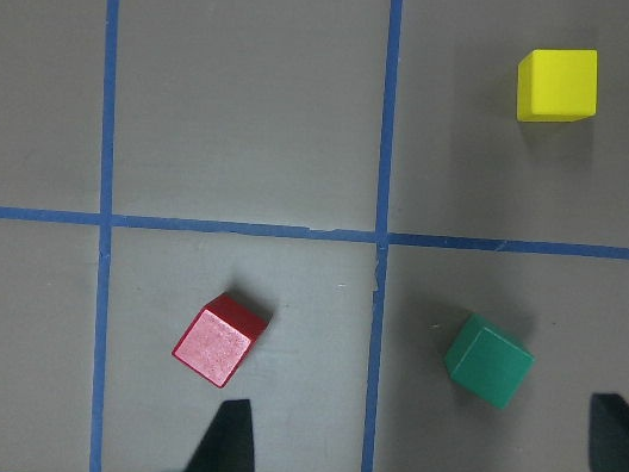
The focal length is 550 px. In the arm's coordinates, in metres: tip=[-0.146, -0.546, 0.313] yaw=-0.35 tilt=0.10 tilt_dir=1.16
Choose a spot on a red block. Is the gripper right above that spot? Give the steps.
Red block: pixel (223, 333)
Going straight down, the gripper lands at: (389, 274)
Gap right in the image: about -0.132 m
Gap up in the image: about -0.036 m
Image right, in the arm's axes = (cos(yaw), sin(yaw)) = (cos(-0.35), sin(-0.35)) = (0.939, -0.343)
Image up, in the arm's axes = (-sin(yaw), cos(yaw)) = (0.343, 0.939)
Move = gap right * image right + gap up * image up = -0.132 * (0.939, -0.343) + (-0.036) * (0.343, 0.939) = (-0.136, 0.011) m
Target = tip + move = (-0.146, -0.546) + (-0.136, 0.011) = (-0.282, -0.535) m
Length of the move = sqrt((-0.136)^2 + 0.011^2) = 0.136 m
Lined up (within 0.02 m)? 0.136 >= 0.02, so no
